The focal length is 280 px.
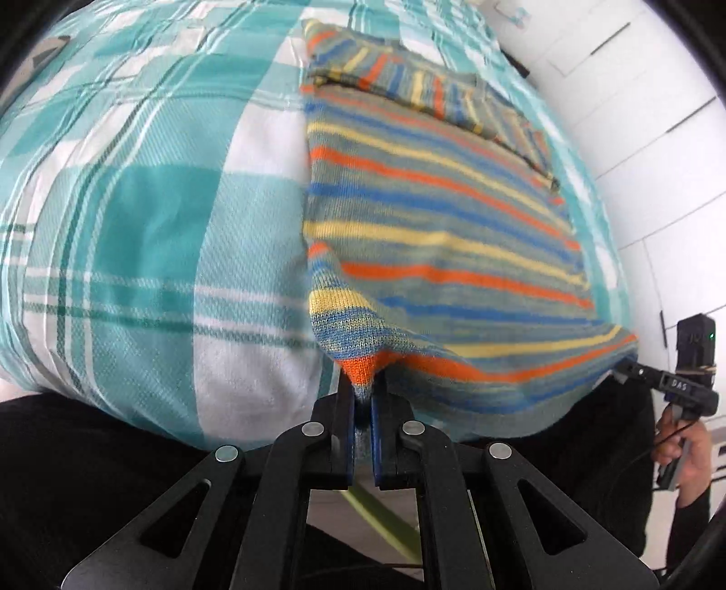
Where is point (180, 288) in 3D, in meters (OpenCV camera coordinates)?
(-0.088, -0.006, 0.118)

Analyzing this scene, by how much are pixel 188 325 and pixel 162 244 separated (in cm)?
4.9

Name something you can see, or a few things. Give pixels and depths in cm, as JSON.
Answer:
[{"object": "striped knit sweater", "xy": [436, 254], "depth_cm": 17.9}, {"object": "bed", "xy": [150, 236], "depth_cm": 12.0}]

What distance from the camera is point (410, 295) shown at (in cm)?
16.6

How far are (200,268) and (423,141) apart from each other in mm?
205

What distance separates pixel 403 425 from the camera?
79 mm

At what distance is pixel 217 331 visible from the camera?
0.120 m

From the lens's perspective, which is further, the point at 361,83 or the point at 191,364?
the point at 361,83

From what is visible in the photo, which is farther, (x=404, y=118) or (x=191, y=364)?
(x=404, y=118)

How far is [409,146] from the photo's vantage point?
0.666ft

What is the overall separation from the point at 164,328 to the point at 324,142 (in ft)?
0.499

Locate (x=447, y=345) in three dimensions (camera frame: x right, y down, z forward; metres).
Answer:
(0.055, 0.027, 0.165)

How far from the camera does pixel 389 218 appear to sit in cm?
17.3

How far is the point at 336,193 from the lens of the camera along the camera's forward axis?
16.2cm

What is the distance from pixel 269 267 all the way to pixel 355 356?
0.065m

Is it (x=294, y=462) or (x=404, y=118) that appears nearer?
(x=294, y=462)

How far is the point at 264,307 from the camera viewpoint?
13.0 cm

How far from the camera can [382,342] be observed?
114 mm
